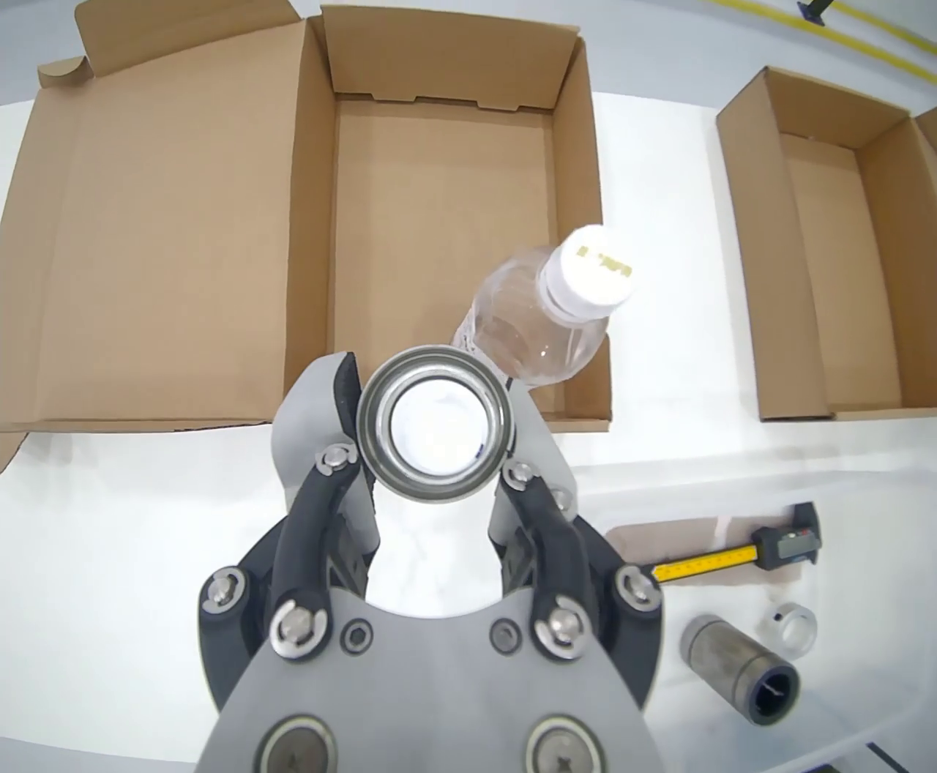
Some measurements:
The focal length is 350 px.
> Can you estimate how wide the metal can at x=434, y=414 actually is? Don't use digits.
five centimetres
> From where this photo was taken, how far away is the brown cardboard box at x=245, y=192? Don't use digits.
twenty-three centimetres
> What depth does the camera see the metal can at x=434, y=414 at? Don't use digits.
ten centimetres
